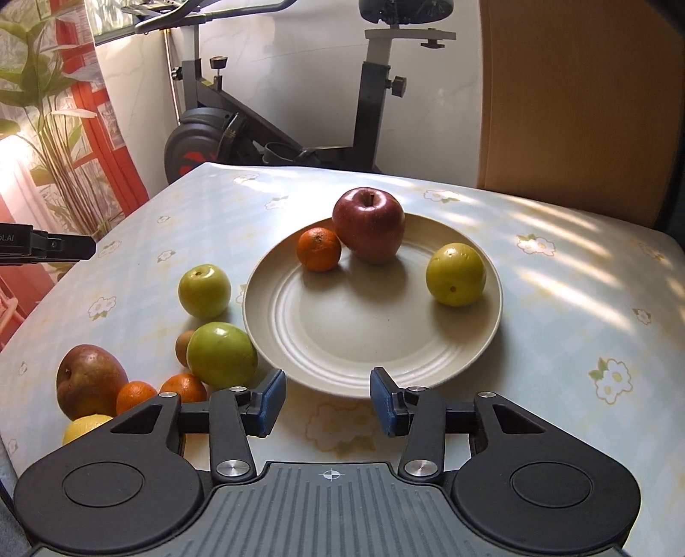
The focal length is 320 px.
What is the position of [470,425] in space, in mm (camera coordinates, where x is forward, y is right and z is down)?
(83, 42, 37)

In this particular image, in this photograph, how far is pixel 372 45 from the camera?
549 mm

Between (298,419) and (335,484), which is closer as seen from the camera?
(335,484)

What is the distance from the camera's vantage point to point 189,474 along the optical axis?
0.169 feet

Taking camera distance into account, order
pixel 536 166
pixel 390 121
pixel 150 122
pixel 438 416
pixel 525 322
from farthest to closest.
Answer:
pixel 150 122 > pixel 390 121 > pixel 536 166 > pixel 525 322 > pixel 438 416

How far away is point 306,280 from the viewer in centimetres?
28.1

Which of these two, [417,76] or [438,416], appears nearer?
[438,416]

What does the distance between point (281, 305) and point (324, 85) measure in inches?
38.99

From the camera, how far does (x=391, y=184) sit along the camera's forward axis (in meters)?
0.40

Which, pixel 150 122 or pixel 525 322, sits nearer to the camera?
pixel 525 322

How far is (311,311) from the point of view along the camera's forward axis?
25.5cm

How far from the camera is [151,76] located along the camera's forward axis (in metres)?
0.92

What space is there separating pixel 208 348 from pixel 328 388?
0.265ft

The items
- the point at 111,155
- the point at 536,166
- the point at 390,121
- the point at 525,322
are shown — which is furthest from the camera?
the point at 390,121

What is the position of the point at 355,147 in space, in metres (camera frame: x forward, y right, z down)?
(0.760, 0.070, -0.392)

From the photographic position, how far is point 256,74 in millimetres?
959

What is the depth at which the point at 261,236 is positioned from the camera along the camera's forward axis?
35.0 cm

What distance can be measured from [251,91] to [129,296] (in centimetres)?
106.3

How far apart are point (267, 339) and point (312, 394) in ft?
0.17

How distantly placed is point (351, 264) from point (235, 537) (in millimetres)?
261

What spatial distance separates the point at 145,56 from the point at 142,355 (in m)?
1.33

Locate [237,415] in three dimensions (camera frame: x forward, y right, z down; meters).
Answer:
(0.081, -0.025, 0.032)

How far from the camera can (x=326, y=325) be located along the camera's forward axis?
24.3 cm
